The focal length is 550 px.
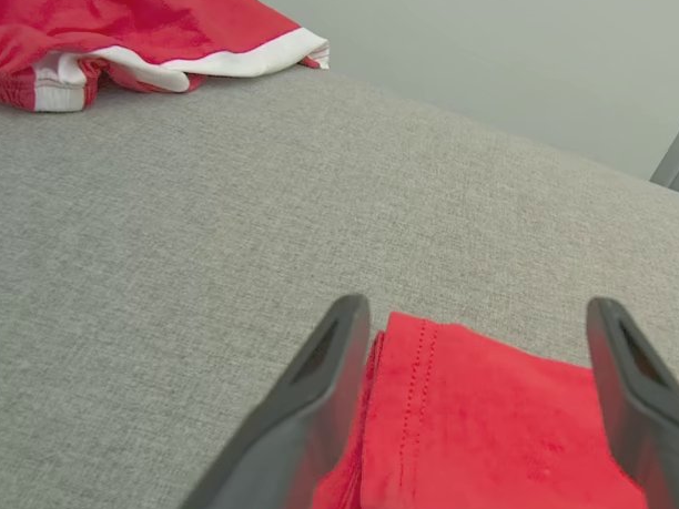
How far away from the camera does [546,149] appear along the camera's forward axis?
411 mm

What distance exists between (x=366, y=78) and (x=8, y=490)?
2.143ft

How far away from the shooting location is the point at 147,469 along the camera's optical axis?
0.17 metres

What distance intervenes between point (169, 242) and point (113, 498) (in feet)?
0.35

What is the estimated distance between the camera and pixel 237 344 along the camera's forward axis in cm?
20.7

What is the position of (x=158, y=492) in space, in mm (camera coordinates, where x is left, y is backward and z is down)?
(52, -166, 69)

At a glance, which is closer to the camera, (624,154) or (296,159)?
(296,159)

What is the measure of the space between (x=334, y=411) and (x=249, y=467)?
18mm

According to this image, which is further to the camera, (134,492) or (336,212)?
(336,212)

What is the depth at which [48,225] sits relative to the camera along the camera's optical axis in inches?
9.46

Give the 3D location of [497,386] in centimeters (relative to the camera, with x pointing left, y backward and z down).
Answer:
(-5.7, -18.9, 4.8)

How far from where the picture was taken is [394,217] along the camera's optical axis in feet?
0.92

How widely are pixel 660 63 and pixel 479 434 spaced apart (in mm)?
629

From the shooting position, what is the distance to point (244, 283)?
229 mm

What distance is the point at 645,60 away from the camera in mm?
614

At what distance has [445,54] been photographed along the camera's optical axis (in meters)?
0.68

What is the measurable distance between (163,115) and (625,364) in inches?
11.50

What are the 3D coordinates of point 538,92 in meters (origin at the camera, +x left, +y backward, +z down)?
(-0.254, -0.675, -0.210)

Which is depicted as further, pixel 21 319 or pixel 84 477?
pixel 21 319

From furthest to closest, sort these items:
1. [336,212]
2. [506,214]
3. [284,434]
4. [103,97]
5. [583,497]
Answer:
1. [103,97]
2. [506,214]
3. [336,212]
4. [583,497]
5. [284,434]

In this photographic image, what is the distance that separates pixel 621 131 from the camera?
670 mm

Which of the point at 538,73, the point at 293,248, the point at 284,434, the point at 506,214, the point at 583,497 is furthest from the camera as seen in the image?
the point at 538,73

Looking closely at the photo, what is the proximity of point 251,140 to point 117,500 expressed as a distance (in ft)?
0.66
